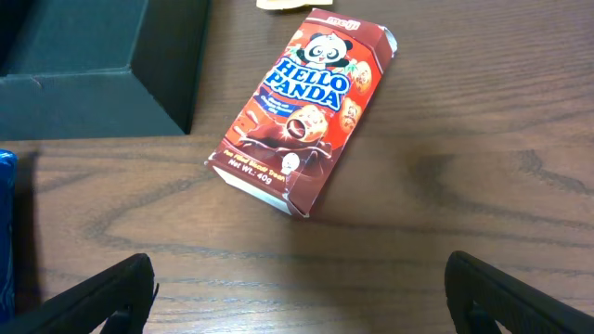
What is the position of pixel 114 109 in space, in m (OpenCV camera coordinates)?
(-0.120, -0.037, 0.200)

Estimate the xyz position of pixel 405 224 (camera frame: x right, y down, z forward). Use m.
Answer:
(0.073, 0.039, 0.199)

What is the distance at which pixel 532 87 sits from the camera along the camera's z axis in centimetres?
23.0

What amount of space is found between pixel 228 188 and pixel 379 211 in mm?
107

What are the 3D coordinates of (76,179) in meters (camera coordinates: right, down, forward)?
(-0.168, 0.011, 0.231)

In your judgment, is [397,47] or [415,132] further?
[397,47]

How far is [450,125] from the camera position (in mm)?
223

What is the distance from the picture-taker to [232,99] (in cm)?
24.7

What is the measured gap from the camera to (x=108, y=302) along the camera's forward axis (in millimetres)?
76

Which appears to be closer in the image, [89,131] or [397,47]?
[89,131]

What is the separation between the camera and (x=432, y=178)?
0.685 ft

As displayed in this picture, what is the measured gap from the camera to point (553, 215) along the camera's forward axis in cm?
19.3

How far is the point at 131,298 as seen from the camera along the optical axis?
86mm

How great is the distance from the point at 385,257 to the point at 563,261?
0.107 metres

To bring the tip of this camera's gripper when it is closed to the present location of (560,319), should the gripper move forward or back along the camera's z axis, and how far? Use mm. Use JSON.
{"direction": "back", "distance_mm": 36}

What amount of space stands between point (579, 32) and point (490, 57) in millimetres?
77

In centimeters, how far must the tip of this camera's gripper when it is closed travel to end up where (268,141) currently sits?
10.2

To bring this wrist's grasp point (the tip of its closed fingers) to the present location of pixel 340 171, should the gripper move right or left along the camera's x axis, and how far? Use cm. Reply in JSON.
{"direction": "right", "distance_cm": 3.3}

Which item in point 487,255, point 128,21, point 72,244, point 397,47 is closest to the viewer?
point 487,255

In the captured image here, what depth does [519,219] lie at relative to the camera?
19.4 cm

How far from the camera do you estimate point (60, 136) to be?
0.240m

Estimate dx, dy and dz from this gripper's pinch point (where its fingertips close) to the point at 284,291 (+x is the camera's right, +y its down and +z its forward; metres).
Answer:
(-0.006, 0.044, 0.094)

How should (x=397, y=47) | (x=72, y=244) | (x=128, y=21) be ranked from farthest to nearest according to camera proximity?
(x=128, y=21), (x=397, y=47), (x=72, y=244)

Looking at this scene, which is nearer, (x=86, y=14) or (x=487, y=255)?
(x=487, y=255)

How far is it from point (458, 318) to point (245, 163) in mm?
128

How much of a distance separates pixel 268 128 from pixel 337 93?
4.8cm
